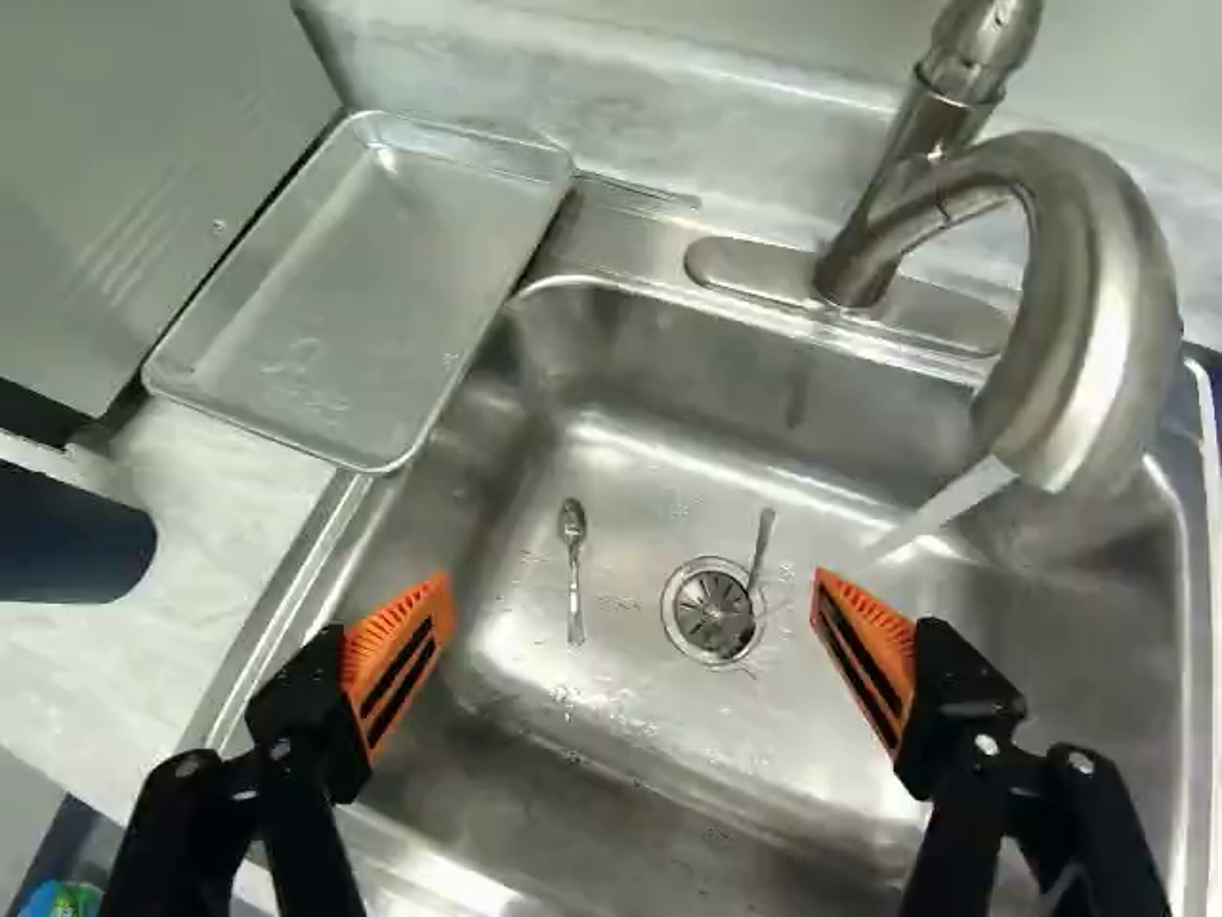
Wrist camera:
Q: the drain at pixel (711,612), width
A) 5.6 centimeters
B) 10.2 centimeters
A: B)
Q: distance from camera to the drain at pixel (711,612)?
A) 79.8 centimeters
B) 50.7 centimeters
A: B)
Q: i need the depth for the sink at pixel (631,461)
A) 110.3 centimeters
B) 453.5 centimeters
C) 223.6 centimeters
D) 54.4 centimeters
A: D)
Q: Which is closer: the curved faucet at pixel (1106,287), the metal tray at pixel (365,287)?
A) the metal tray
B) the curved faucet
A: B)
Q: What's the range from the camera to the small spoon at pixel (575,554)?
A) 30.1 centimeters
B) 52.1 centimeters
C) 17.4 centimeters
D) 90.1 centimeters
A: B)
